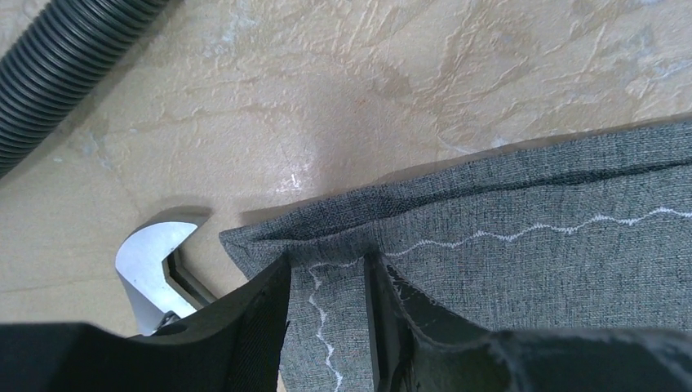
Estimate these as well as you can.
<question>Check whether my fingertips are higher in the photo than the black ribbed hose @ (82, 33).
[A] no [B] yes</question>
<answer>A</answer>
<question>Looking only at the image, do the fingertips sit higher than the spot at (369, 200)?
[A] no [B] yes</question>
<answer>A</answer>
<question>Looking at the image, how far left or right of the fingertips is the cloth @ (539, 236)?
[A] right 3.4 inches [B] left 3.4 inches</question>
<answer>A</answer>
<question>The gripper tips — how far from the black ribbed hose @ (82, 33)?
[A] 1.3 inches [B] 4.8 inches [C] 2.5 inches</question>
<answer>B</answer>
